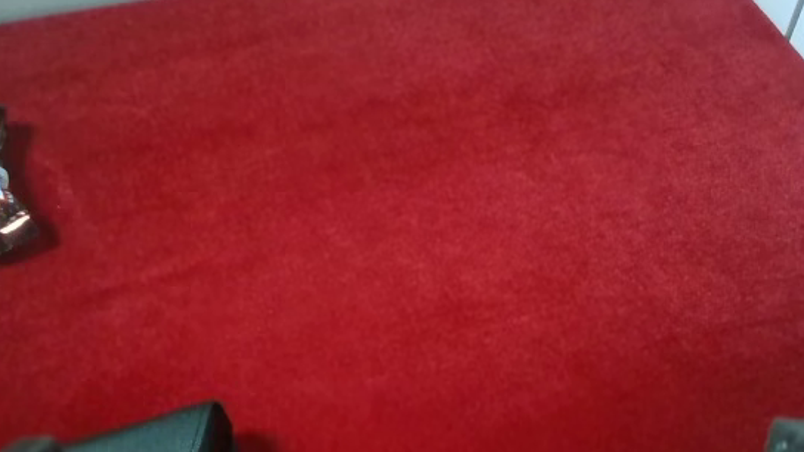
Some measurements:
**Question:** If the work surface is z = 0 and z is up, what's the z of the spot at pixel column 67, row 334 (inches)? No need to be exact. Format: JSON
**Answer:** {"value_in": 0}

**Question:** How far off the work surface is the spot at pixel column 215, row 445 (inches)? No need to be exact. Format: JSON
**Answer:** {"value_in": 1}

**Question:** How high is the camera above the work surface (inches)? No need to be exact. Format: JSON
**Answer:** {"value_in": 15}

